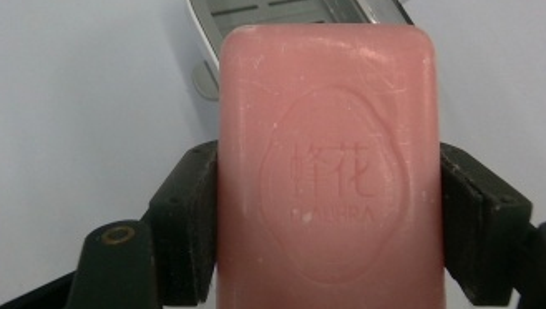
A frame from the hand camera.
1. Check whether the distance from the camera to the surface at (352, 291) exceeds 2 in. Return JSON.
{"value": true}
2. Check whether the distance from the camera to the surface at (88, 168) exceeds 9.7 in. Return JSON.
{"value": false}
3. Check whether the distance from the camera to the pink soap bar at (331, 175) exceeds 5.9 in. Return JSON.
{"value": false}
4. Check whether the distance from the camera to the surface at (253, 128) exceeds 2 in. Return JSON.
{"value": true}
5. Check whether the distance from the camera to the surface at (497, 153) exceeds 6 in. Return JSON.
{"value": true}
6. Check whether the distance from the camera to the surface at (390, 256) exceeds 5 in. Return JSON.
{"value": false}
